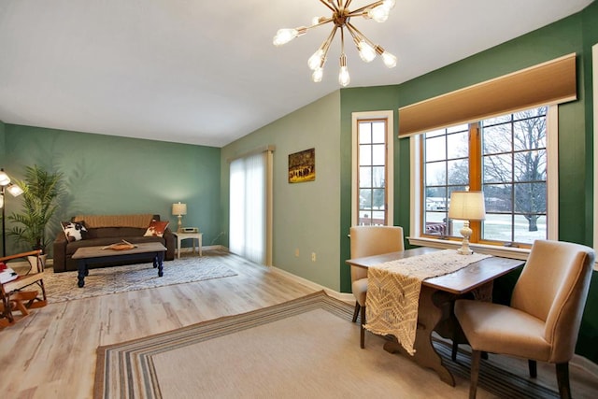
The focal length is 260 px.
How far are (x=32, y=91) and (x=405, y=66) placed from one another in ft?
14.6

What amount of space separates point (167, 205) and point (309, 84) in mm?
4492

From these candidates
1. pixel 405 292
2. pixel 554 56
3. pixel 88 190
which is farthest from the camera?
pixel 88 190

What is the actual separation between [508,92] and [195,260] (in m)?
5.23

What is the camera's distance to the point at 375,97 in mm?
3168

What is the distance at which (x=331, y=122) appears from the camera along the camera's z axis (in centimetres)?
336

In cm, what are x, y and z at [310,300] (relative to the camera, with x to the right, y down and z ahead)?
(14, 120, 313)

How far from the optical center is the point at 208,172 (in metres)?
6.46

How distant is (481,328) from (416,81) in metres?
2.52

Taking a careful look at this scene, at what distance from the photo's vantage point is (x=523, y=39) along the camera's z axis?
220 centimetres

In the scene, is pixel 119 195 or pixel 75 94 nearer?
pixel 75 94

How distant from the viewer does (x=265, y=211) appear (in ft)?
14.8

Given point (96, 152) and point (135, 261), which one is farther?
point (96, 152)

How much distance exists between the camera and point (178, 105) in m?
3.78

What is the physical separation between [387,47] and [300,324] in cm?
270

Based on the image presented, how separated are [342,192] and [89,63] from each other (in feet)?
9.72

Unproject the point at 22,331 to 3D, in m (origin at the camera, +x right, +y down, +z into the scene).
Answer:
(-2.46, 1.17, 2.35)

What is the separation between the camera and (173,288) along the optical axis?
354 cm

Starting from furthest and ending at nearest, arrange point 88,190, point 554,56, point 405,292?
point 88,190 > point 554,56 > point 405,292

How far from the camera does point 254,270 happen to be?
449 cm

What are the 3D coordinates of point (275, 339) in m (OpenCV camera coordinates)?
(-0.20, 1.20, 2.26)

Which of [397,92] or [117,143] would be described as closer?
[397,92]

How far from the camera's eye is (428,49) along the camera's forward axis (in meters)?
2.41
